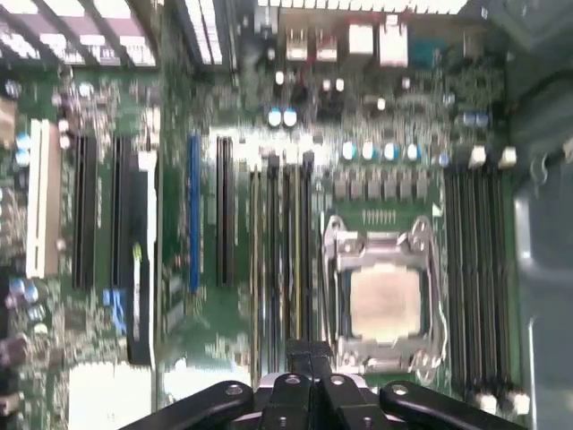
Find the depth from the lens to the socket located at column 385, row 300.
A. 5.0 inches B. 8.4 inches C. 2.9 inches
B. 8.4 inches
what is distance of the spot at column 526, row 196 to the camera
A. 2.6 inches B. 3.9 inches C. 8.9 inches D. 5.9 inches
C. 8.9 inches
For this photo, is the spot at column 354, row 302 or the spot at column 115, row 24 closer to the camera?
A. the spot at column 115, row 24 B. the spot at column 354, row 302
A. the spot at column 115, row 24
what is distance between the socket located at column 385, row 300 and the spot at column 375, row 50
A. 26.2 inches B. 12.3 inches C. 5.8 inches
C. 5.8 inches
